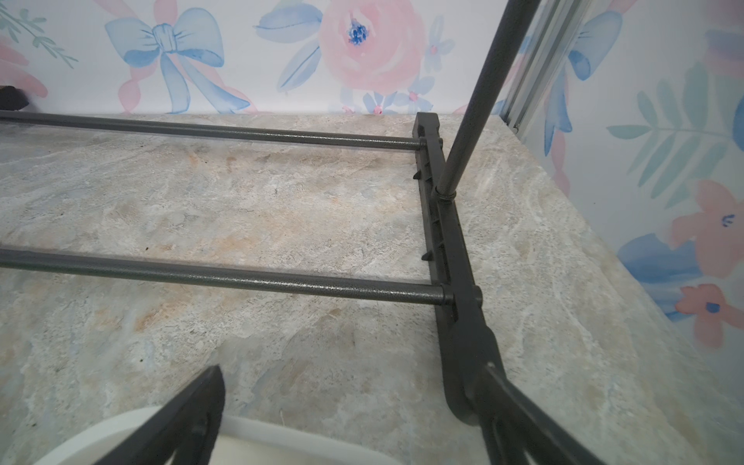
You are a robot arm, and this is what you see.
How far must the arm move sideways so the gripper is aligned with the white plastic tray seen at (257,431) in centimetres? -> 3.5 centimeters to the left
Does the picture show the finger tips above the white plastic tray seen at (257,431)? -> yes
